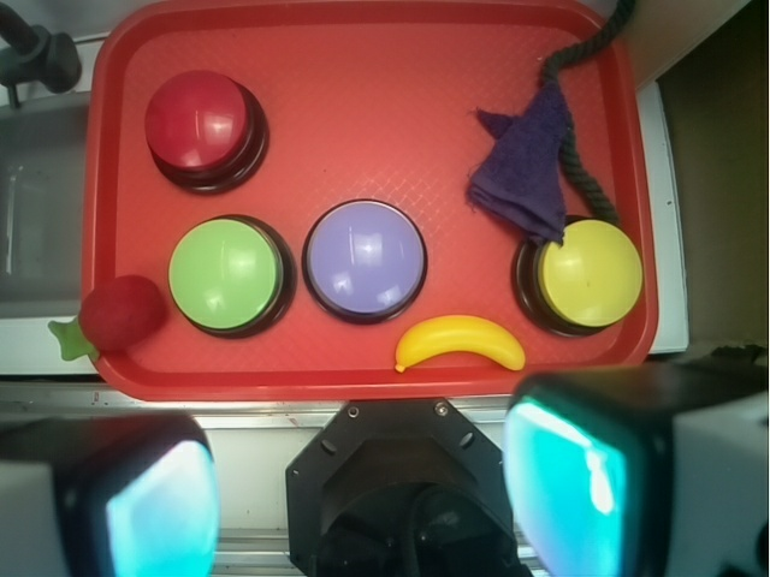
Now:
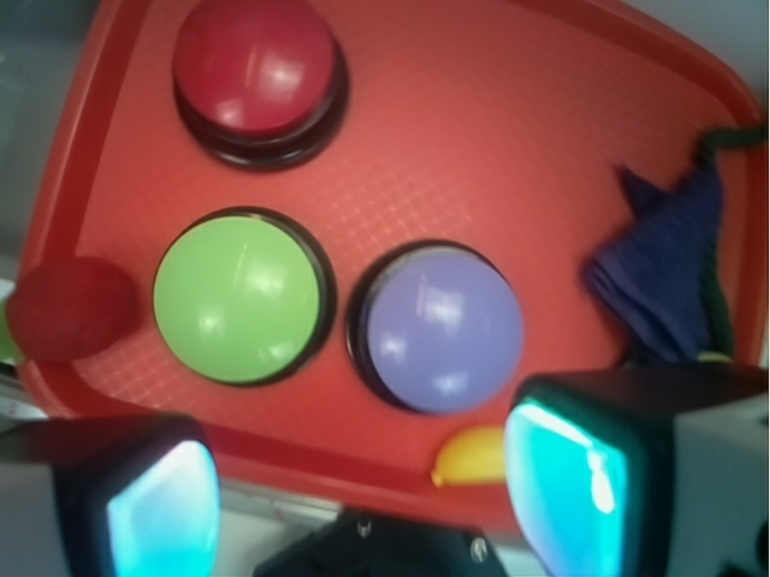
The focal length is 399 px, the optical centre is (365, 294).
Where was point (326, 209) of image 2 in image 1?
[272, 204]
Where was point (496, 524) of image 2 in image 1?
[451, 390]
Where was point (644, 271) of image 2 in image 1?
[508, 178]
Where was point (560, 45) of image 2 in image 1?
[407, 40]
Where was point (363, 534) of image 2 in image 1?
[355, 419]
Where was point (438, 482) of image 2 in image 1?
[401, 370]
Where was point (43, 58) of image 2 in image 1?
[60, 160]
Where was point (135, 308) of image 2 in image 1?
[162, 303]
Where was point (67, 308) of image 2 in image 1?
[119, 305]
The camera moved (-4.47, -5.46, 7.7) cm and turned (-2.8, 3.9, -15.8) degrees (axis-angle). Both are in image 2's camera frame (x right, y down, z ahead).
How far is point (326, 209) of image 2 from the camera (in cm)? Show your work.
Match in image 1: (272, 204)
Lens distortion: small
Without the rotation = (272, 204) rotated by (2.8, -3.9, 15.8) degrees = (274, 155)
Disparity in y = 155 − 209 = -54 px
Pixels from centre = 155 − 294 = -139 px
Depth = (focal length × move down − pixels from centre × move ahead) / disparity = (399 × (-5.46) − (-139) × 7.7) / (-54) = (-2178.54 − (-1070.3)) / (-54) = -1108.24 / (-54) = 20.5 cm
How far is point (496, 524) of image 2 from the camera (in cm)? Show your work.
Match in image 1: (451, 390)
Lens distortion: too large to triangulate
Depth by eye ≈ 19.8 cm
